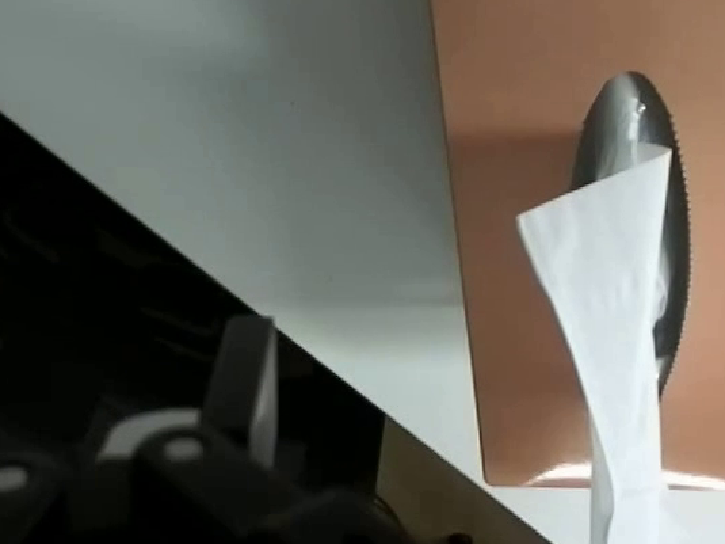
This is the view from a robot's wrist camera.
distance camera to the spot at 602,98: 30.3 centimeters
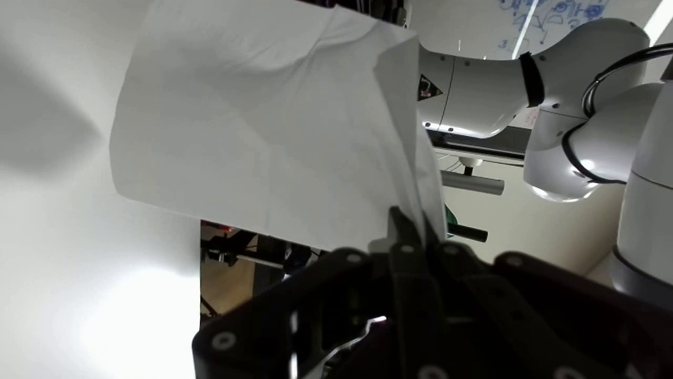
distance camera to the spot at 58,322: 26.4 centimeters
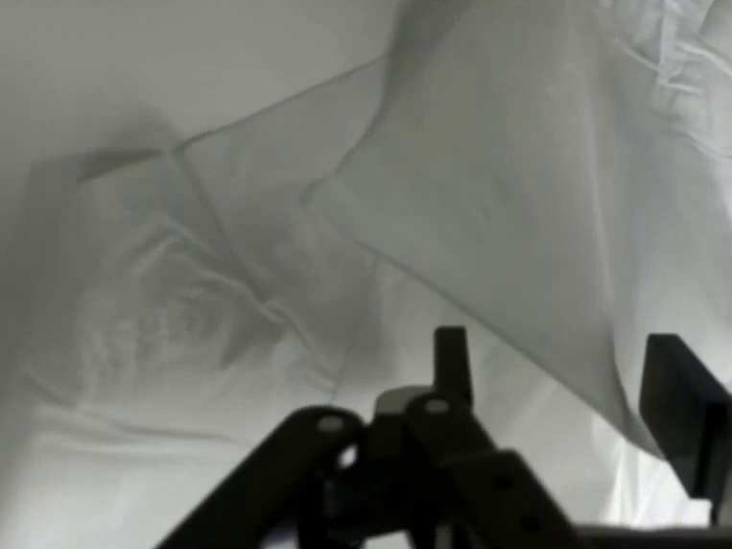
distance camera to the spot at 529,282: 19.2 centimeters
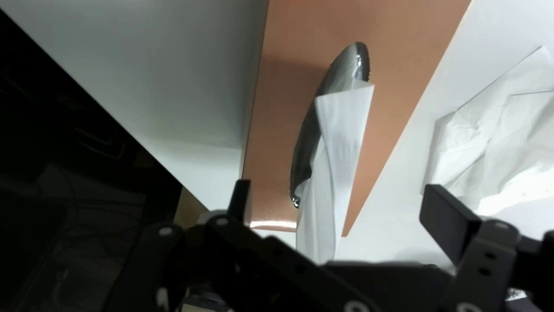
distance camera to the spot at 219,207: 48.6 centimeters
